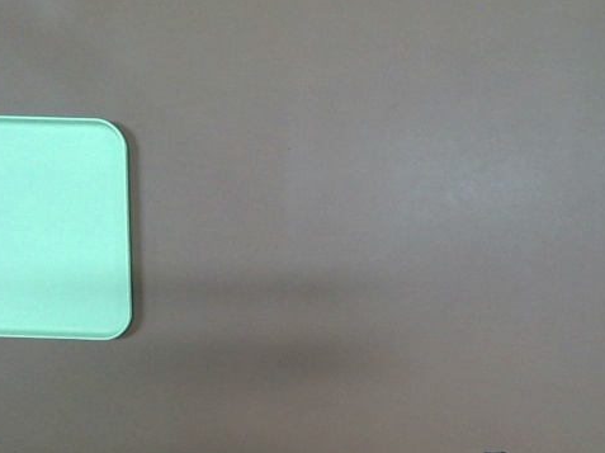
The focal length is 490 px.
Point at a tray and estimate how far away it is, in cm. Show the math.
Location: (46, 187)
Opposite edges: (47, 118), (47, 338)
Apparent span = 338 - 118 = 220 px
True span ~ 26.8 cm
Distance from the camera = focal length * true span / apparent span = 490 * 26.8 / 220 = 59.7 cm
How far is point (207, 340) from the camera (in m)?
0.612
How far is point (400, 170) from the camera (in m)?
0.583
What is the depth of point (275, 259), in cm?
59.9
